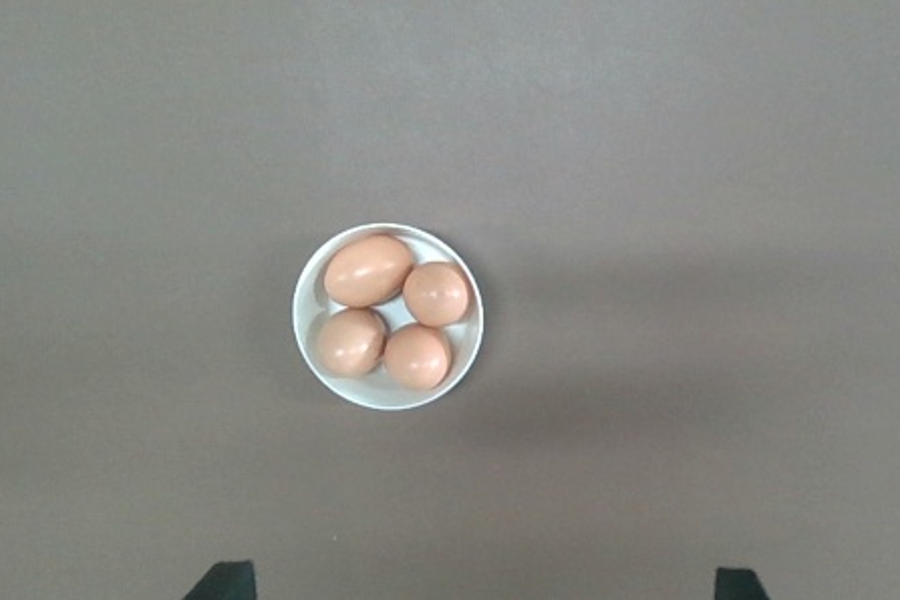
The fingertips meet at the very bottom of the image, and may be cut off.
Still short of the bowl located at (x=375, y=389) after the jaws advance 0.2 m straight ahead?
Yes
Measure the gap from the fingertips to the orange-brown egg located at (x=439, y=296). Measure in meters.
~0.327 m
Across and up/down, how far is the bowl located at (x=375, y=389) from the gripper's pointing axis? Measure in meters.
0.095 m to the left / 0.036 m down
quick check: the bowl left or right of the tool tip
Left
